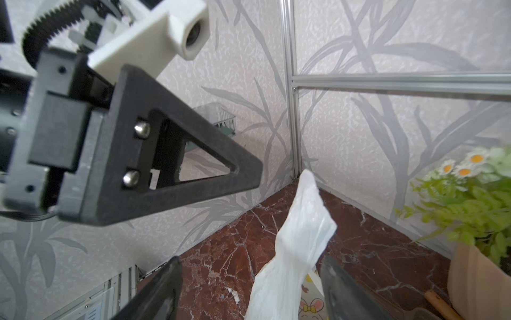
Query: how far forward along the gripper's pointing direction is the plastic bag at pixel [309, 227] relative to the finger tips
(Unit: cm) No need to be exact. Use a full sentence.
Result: The along-axis distance from the fingertips to the plastic bag at pixel [309, 227] works out to 5 centimeters.
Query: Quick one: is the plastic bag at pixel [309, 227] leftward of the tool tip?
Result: no
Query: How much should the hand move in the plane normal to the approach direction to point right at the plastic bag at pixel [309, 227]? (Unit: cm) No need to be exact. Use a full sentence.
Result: In the gripper's own frame, pointing the fingers straight at the plastic bag at pixel [309, 227] calls for a shift of 5 centimeters to the right and 2 centimeters down.
